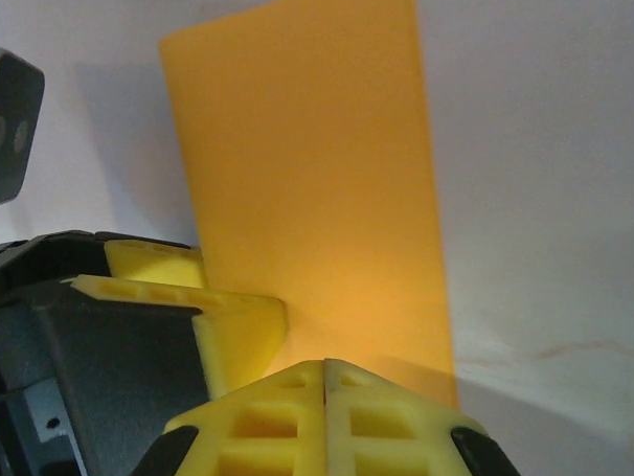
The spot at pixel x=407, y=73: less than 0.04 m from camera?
nope
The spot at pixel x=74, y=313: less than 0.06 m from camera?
nope
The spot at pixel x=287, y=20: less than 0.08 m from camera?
nope
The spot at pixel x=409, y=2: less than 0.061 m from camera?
nope
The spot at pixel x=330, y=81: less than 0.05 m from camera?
nope
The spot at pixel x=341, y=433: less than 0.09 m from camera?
yep
